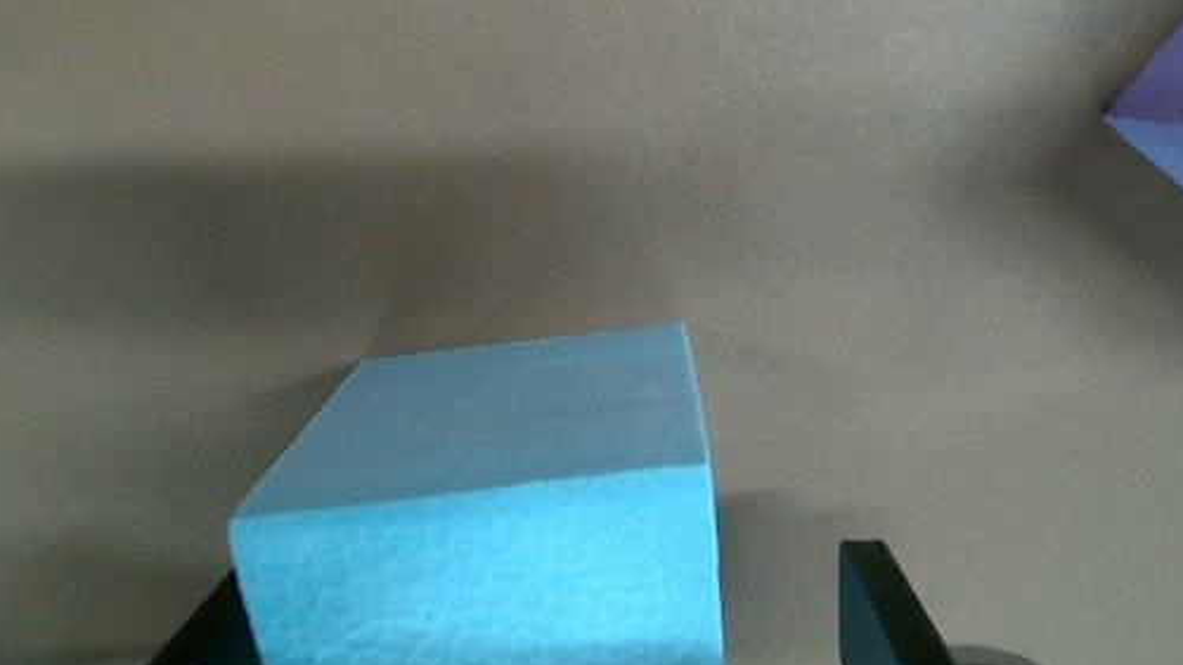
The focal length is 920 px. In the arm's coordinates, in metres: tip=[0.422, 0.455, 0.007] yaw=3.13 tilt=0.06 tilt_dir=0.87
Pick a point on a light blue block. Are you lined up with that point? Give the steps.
Light blue block: at (474, 554)
Going straight down, the gripper lands at: (569, 559)
Offset right in the image ≈ -0.005 m
Offset up in the image ≈ 0.029 m
Image right, in the arm's axes = (cos(yaw), sin(yaw)) = (cos(3.13), sin(3.13)) = (-1.000, 0.012)
Image up, in the arm's axes = (-sin(yaw), cos(yaw)) = (-0.012, -1.000)
Move = offset right · image right + offset up · image up = -0.005 · (-1.000, 0.012) + 0.029 · (-0.012, -1.000) = (0.005, -0.029) m
Target = tip + move = (0.422, 0.455) + (0.005, -0.029) = (0.427, 0.426) m
Length of the move = √(0.005² + (-0.029)²) = 0.029 m
Lined up (within 0.02 m)? 0.029 ≥ 0.02, so no
